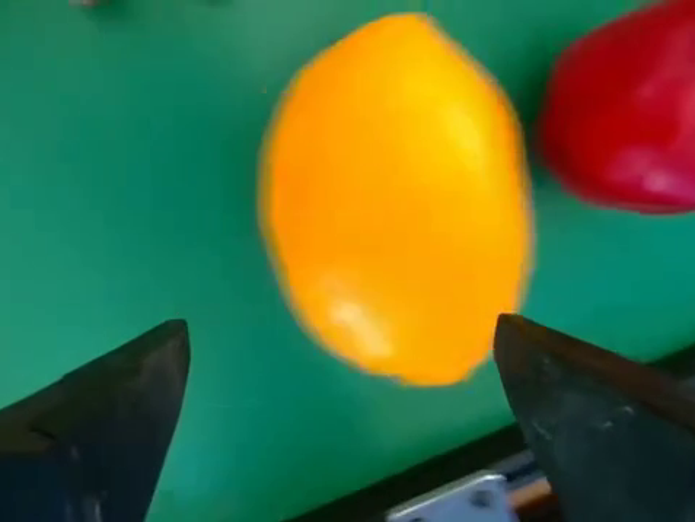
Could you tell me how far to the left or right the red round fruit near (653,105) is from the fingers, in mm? 94 mm to the right
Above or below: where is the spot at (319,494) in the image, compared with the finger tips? below
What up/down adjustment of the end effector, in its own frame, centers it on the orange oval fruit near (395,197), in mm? 27 mm up
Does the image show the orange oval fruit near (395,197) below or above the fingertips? above
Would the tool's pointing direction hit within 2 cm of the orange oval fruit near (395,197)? no
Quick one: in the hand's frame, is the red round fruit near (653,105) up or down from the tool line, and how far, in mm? 49 mm up
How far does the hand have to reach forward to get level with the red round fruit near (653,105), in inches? 1.9 in
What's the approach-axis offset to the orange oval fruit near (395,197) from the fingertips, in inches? 1.1 in
